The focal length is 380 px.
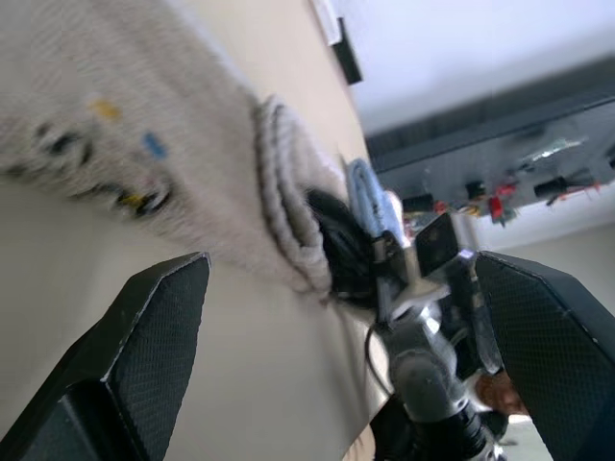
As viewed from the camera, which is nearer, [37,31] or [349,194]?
[37,31]

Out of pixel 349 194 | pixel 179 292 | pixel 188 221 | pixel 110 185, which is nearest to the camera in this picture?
pixel 179 292

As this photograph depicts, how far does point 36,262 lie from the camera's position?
8.3cm

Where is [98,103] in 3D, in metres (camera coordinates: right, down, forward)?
(-0.061, -0.038, 0.109)

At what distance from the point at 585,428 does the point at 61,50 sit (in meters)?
0.145

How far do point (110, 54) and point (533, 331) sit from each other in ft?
0.458

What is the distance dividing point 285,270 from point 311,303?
47 millimetres

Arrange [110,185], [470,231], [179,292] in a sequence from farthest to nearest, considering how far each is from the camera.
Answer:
1. [470,231]
2. [110,185]
3. [179,292]

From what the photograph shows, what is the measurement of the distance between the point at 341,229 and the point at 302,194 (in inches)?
2.41

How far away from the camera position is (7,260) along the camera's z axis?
0.077m

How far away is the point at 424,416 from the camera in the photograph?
1.088ft

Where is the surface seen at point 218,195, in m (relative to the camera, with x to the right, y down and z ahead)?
(-0.039, -0.016, 0.164)

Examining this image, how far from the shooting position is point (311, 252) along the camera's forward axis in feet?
0.725

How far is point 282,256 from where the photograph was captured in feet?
0.712

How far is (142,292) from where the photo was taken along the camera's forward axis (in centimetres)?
7.2

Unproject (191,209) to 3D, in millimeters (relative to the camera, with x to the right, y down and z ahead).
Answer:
(-44, -9, 142)

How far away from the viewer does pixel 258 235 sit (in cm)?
19.5

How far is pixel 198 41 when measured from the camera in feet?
0.600

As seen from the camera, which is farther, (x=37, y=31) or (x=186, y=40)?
(x=186, y=40)

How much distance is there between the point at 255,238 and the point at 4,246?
118 mm

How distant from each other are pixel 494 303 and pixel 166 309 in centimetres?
7.6

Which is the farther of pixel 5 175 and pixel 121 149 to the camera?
pixel 121 149

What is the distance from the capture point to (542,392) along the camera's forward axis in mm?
73
